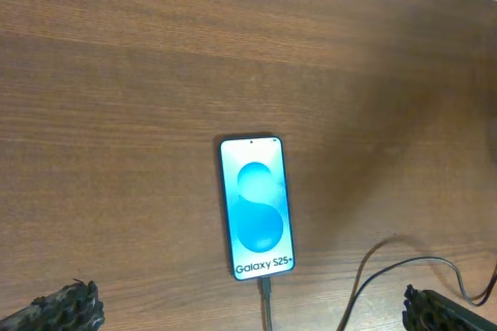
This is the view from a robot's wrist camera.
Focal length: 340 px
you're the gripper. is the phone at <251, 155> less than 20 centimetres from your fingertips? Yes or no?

no

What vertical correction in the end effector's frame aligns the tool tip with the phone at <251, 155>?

6.4 centimetres down

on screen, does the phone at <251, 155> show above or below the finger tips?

above

